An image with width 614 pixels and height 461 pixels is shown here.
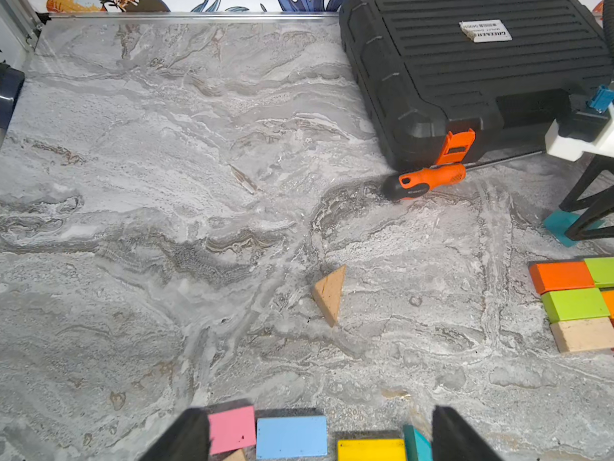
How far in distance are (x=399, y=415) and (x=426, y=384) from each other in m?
0.039

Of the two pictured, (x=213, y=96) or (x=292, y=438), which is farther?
(x=213, y=96)

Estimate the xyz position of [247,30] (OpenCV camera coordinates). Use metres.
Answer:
(-0.094, -0.300, 0.552)

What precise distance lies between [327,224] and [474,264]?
17.6 centimetres

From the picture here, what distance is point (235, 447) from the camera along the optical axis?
0.928ft

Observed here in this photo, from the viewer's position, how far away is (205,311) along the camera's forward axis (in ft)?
1.137

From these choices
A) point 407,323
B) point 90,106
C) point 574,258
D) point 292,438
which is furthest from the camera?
point 90,106

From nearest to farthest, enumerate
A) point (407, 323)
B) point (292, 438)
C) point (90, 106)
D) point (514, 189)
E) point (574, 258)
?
point (292, 438) < point (407, 323) < point (574, 258) < point (514, 189) < point (90, 106)

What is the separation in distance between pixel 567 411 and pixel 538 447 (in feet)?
0.155

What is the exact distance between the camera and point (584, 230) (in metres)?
0.364

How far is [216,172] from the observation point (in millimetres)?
423

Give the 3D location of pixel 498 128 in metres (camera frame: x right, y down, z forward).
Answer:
(0.226, -0.112, 0.387)

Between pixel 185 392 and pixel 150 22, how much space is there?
1.726 ft

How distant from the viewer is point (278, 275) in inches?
14.38

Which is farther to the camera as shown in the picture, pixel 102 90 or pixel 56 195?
pixel 102 90

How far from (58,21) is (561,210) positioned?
2.492 ft

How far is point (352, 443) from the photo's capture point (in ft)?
0.933

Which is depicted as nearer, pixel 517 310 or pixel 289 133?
pixel 517 310

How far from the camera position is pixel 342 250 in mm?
382

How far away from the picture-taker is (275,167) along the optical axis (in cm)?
43.1

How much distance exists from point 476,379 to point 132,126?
49.4 cm

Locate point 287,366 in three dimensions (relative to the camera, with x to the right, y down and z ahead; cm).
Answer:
(-1.8, 12.3, 32.3)

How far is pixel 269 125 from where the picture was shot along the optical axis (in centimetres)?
46.2
